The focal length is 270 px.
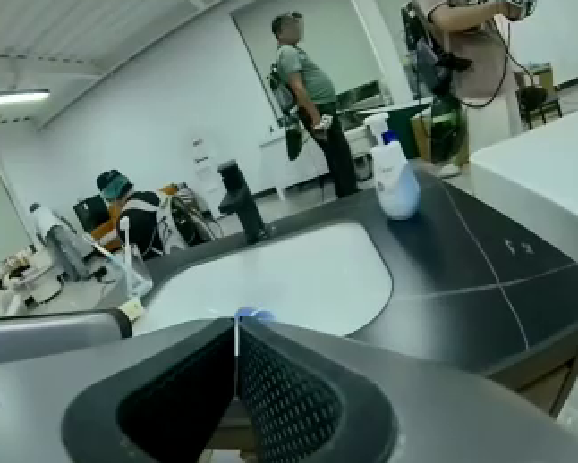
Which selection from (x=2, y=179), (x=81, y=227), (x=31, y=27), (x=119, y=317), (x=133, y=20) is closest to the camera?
(x=119, y=317)

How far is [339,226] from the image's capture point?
1.713 feet

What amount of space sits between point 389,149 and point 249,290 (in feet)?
1.019

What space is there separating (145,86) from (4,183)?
288.2cm

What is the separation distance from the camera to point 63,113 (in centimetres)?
326.5

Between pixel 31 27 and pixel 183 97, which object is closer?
pixel 31 27

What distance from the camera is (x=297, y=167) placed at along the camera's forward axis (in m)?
3.209

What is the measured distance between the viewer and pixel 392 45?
299.7 cm

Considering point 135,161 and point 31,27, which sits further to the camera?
point 135,161

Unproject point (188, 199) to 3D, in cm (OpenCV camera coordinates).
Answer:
(-141.6, -43.9, 362.4)

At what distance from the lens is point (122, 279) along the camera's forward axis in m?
0.519

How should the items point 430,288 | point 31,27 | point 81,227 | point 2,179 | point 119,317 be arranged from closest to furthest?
point 119,317 < point 430,288 < point 31,27 < point 2,179 < point 81,227

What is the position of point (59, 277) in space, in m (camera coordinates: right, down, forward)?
(-3.352, 0.831, 3.172)

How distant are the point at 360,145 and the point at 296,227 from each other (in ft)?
9.778

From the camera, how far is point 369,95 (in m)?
3.387

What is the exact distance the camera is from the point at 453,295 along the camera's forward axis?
0.274 metres

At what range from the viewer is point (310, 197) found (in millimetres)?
3119

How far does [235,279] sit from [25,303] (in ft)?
13.971

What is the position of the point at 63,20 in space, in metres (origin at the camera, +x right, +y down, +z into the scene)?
(-2.222, -2.105, 1.603)

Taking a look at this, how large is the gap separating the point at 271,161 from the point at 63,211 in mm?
3872

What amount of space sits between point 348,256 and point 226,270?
24.4 cm

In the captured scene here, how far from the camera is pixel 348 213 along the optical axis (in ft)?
1.810

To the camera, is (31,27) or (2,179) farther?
(2,179)
